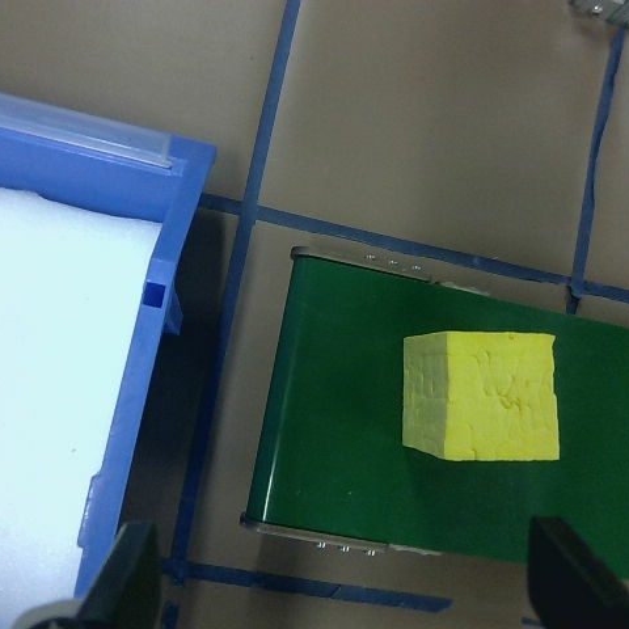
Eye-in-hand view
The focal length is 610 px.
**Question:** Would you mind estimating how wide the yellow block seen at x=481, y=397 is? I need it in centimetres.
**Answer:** Roughly 8.1cm.

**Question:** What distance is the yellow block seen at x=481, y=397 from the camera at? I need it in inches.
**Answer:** Roughly 11.9in.

